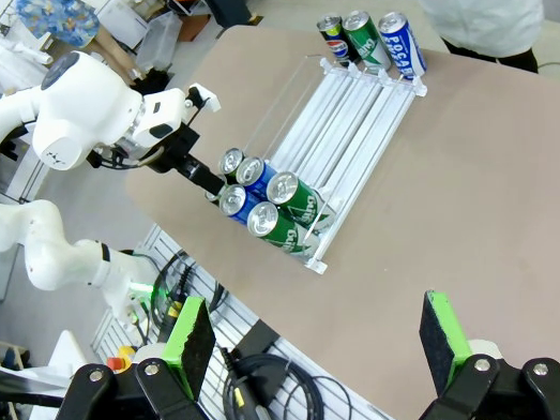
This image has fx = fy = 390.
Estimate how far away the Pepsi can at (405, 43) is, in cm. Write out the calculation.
Actual size ≈ 5.2 cm
Endpoints: (389, 51), (416, 39)
Size in the image = √((416 - 389)² + (51 - 39)²) = 30 px
Distance from the camera = focal length × actual size / size in the image = 390 × 5.2 / 30 = 67.6 cm
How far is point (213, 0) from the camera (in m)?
2.406
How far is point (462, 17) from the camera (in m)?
0.796
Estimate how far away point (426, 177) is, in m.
0.615
